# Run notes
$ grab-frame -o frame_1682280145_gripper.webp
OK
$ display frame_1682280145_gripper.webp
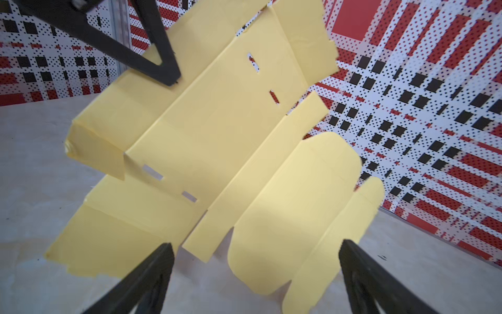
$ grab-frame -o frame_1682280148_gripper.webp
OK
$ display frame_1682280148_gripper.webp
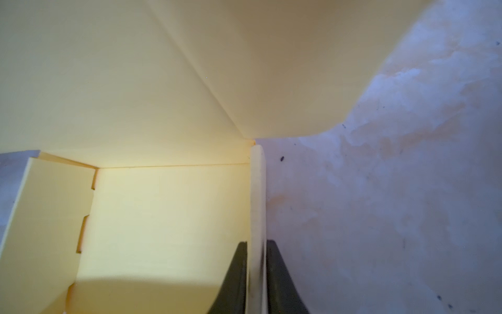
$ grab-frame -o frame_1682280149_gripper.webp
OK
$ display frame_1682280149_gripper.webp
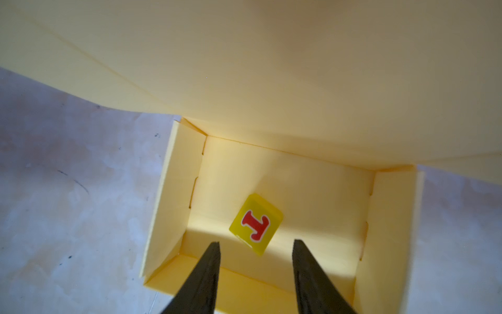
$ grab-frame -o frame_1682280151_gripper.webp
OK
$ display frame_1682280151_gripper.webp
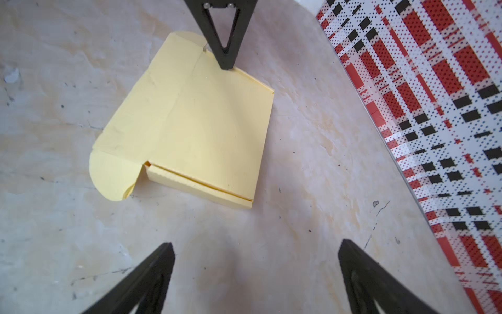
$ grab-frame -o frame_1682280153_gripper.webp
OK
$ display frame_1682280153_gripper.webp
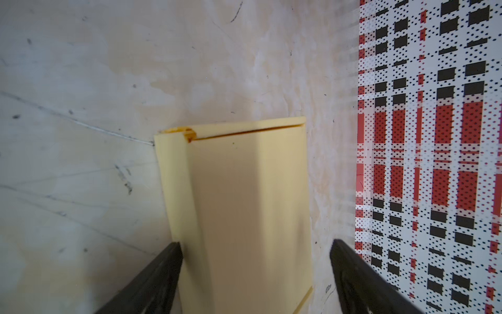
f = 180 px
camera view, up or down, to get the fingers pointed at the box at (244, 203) Up.
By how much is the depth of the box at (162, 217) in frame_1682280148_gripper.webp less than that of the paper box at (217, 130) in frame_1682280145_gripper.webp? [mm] 50 mm.
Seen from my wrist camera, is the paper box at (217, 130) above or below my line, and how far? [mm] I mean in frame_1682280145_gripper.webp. Up 26 mm.
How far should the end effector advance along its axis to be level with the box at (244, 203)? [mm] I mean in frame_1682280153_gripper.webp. Approximately 15 mm.
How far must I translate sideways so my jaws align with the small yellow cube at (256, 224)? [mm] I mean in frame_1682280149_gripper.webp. Right 3 mm.
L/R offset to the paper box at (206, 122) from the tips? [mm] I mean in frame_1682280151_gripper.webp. Left 46 mm.
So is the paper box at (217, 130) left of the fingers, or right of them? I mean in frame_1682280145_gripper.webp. Left.
